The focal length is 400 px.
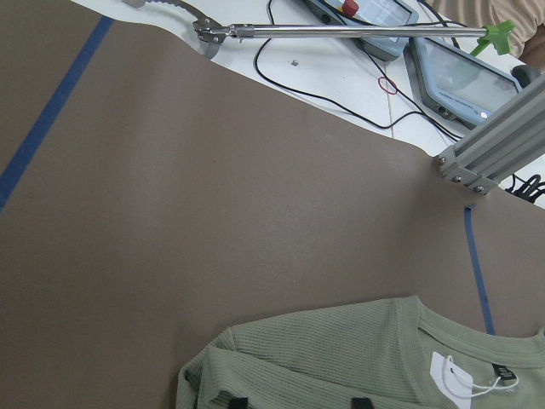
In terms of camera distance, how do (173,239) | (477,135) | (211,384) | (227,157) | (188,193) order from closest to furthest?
(211,384), (173,239), (188,193), (227,157), (477,135)

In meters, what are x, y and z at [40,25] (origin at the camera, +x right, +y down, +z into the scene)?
(-0.184, -0.143, 0.311)

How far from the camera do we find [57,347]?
0.684 feet

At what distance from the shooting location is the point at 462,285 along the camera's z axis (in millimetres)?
369

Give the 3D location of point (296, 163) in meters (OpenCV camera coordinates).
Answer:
(0.021, -0.039, 0.356)

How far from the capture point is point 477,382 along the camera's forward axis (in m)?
0.32

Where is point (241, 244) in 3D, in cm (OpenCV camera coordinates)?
(-2.3, 2.7, 28.9)

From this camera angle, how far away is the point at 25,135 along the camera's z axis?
0.854ft

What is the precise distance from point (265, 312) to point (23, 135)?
0.653 ft

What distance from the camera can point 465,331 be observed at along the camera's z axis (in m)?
0.34

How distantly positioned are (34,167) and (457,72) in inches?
31.68

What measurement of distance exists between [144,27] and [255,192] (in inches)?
7.34

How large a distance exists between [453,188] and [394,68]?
0.40 m

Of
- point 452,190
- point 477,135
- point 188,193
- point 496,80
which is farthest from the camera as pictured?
point 496,80

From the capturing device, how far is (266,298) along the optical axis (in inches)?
10.87

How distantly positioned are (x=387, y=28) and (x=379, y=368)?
59.8 cm

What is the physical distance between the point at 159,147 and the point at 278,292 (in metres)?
0.14

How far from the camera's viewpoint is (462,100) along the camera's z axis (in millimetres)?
745

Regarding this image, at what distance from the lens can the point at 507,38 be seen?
86.0 cm

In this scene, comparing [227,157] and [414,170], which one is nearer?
[227,157]

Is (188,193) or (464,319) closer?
(188,193)

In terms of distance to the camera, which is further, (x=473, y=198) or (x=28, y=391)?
(x=473, y=198)

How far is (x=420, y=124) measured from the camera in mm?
687
